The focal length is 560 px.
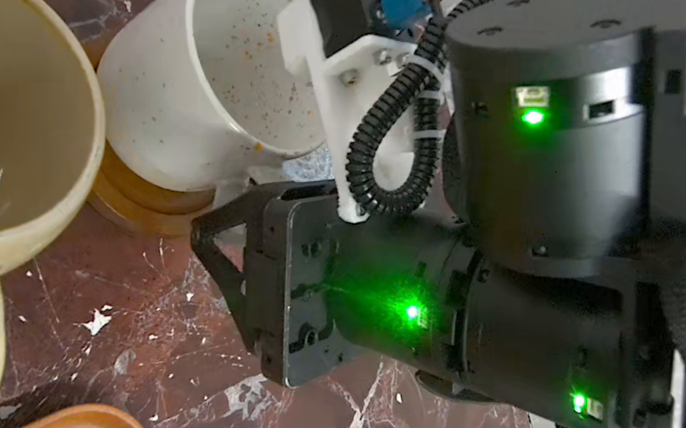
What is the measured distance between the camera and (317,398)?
381 millimetres

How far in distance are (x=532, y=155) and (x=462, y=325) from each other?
0.069 meters

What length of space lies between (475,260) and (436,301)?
0.060 ft

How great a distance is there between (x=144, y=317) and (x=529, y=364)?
0.211 metres

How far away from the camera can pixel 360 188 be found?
0.656 ft

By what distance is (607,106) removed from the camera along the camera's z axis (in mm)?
120

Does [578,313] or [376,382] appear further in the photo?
[376,382]

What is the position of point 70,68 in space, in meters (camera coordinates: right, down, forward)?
(-0.094, -0.048, 0.204)

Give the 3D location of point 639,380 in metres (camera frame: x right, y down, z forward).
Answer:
(0.080, 0.042, 0.146)

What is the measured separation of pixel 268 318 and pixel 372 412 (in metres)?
0.238

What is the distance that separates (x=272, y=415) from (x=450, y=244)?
0.686 feet

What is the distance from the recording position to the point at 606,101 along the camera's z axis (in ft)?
0.390

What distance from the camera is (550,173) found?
0.129 metres

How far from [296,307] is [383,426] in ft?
0.835

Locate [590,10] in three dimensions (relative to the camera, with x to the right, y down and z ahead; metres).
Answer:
(0.060, -0.046, 0.131)

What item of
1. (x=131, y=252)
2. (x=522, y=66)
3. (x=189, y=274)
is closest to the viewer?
(x=522, y=66)

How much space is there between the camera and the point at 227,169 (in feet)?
0.869

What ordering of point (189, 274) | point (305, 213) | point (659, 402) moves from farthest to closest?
point (189, 274)
point (305, 213)
point (659, 402)

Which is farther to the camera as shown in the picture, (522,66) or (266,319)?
(266,319)

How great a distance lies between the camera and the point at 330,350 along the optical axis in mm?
220

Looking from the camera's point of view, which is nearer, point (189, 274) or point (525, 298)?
point (525, 298)

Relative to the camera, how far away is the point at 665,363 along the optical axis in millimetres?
150

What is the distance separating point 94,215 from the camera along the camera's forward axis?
0.966 ft
